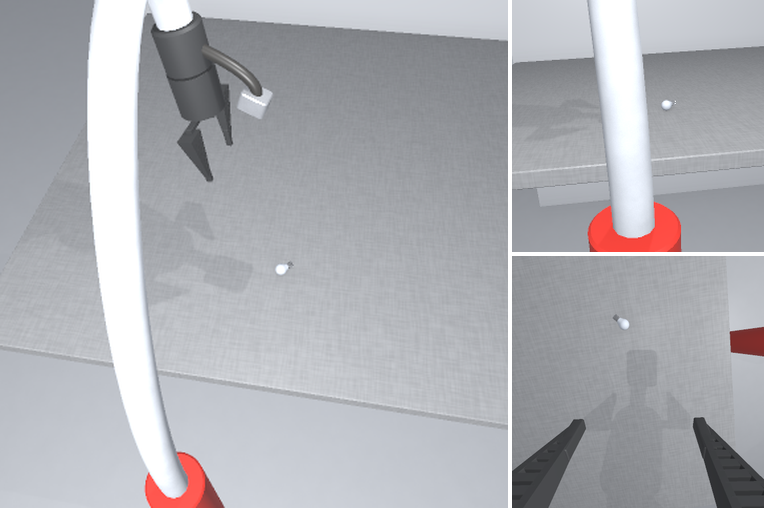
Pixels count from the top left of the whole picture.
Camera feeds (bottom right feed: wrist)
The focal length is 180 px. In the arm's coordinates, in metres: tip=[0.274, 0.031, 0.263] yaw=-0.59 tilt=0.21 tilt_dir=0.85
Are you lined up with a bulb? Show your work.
Bulb: pixel (621, 322)
Where the gripper would land: (645, 364)
Error right in the picture ≈ -0.048 m
Error up in the picture ≈ 0.092 m
Picture right, in the arm's axes = (cos(yaw), sin(yaw)) = (cos(-0.59), sin(-0.59)) = (0.831, -0.556)
Picture up, in the arm's axes = (-sin(yaw), cos(yaw)) = (0.556, 0.831)
Move = error right * picture right + error up * picture up = -0.048 * (0.831, -0.556) + 0.092 * (0.556, 0.831) = (0.011, 0.103) m
Target = tip + move = (0.274, 0.031) + (0.011, 0.103) = (0.285, 0.134) m
Length of the move = sqrt(0.011^2 + 0.103^2) = 0.104 m
Lined up (within 0.02 m)? 0.104 >= 0.02, so no
